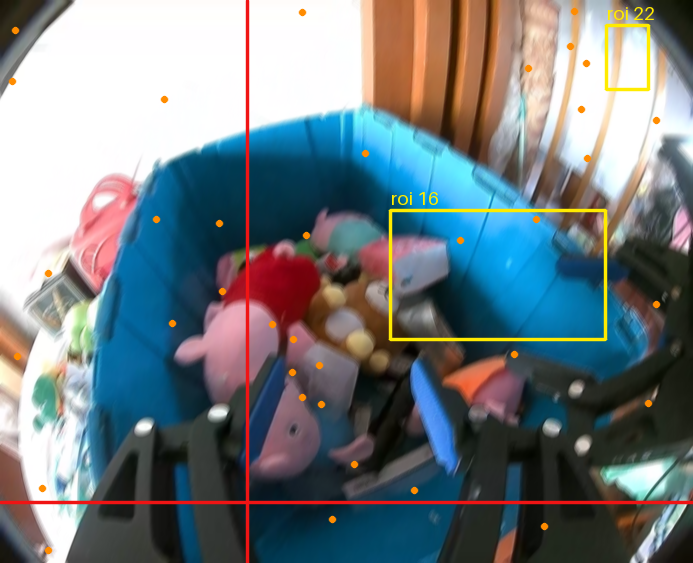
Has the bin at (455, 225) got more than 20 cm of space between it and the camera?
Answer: Yes
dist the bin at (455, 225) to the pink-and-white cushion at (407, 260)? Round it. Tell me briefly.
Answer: Estimated: 8 cm.
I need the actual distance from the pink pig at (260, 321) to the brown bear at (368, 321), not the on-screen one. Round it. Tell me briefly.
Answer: Roughly 14 cm.
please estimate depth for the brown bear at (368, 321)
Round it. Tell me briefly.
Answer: Roughly 33 cm.
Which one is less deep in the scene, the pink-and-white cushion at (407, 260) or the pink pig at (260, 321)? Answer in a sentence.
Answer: The pink pig is closer.
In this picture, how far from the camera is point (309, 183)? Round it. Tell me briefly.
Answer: Looks like 48 cm.
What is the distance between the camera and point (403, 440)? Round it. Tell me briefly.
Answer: Roughly 31 cm.
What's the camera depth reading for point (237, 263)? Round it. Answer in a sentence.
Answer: That's 43 cm.
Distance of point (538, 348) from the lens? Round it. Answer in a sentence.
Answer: It's about 23 cm away.
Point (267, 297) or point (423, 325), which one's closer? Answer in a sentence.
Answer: That would be point (267, 297).
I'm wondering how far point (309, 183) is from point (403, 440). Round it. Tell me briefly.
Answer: Somewhere around 46 cm.
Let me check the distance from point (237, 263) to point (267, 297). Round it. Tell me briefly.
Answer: About 21 cm.
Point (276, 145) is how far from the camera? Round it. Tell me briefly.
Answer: 41 cm, roughly.
